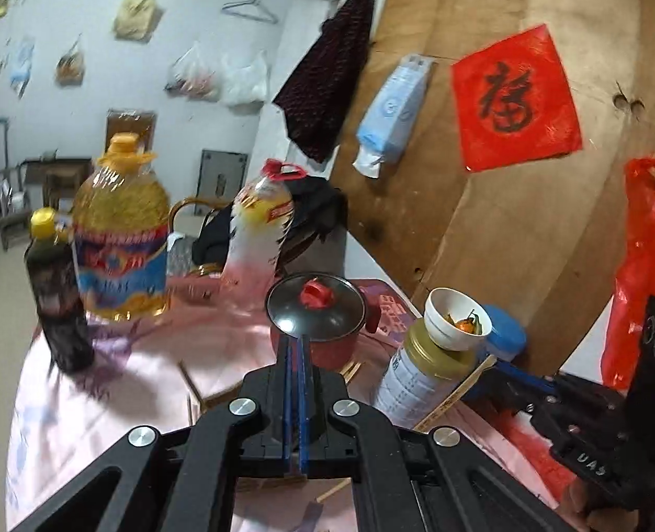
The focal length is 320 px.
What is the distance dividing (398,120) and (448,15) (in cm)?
39.5

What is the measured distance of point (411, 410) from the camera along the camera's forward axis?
49.3 centimetres

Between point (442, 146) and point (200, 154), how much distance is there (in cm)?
202.1

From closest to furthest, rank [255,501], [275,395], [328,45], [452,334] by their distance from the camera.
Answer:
[275,395], [255,501], [452,334], [328,45]

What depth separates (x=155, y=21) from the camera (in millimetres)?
1491

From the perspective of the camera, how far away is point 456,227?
77.5 centimetres

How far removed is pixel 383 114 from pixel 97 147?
6.937ft

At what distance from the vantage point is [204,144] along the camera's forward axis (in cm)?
222.3

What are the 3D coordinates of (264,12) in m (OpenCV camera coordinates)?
(-0.402, -1.842, 1.772)

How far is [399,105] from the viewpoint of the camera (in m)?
0.855

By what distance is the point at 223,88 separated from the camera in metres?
1.973

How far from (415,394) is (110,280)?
0.516 meters

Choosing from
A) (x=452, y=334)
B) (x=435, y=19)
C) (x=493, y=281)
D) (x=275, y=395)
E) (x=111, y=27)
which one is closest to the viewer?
(x=275, y=395)

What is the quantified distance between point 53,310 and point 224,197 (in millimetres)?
2340

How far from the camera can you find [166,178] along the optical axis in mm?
2238

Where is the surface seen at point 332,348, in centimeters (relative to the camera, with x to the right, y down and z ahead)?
(1.0, 12.9, 49.4)

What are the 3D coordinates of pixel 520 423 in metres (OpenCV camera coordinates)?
(0.426, 0.336, 0.541)

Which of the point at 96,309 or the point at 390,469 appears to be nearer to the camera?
the point at 390,469

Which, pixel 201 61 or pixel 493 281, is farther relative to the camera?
pixel 201 61

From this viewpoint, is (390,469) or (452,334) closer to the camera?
(390,469)

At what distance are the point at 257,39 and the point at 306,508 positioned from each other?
2553 mm

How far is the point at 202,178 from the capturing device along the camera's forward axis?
2.343 m

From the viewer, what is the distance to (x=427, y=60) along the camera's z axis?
0.786 metres
